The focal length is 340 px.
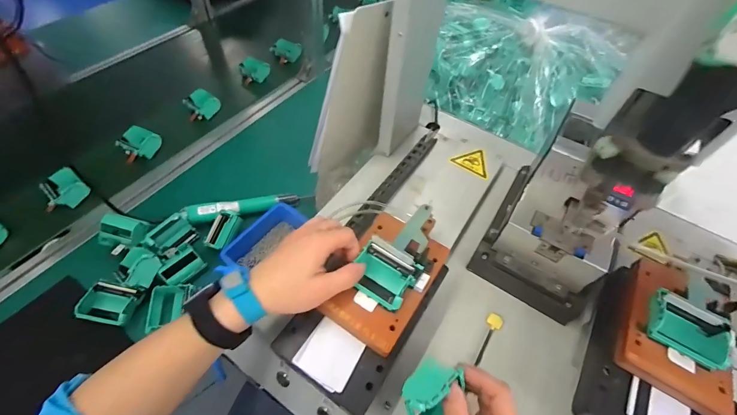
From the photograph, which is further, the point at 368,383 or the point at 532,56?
the point at 532,56

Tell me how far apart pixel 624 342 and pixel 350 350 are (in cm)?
29.6

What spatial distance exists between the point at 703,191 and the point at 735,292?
0.455m

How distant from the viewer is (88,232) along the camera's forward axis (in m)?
0.619

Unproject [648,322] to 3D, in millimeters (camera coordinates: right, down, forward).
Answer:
(311, 128, 374)

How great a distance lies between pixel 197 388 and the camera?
25.73 inches

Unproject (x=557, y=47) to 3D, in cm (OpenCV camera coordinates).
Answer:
(51.1, -43.3, 90.9)

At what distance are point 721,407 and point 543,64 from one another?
0.781 metres

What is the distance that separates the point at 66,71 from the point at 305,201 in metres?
0.818

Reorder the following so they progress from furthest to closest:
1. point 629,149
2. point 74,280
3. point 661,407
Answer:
point 74,280 > point 661,407 > point 629,149

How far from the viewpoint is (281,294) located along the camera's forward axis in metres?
0.332

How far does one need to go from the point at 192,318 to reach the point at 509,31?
993 millimetres

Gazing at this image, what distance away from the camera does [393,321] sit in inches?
14.12

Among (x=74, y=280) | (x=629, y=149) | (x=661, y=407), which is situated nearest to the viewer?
(x=629, y=149)

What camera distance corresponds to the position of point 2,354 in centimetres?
54.8

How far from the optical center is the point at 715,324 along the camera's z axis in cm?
36.4

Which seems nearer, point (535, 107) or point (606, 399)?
point (606, 399)

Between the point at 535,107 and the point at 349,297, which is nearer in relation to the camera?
the point at 349,297

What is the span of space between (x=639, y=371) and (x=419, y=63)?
484mm

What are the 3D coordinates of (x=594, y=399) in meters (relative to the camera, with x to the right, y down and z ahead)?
(0.240, 0.204, 0.358)

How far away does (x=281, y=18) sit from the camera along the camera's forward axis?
4.103 ft

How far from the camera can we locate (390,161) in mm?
629

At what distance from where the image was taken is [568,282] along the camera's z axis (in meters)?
0.432
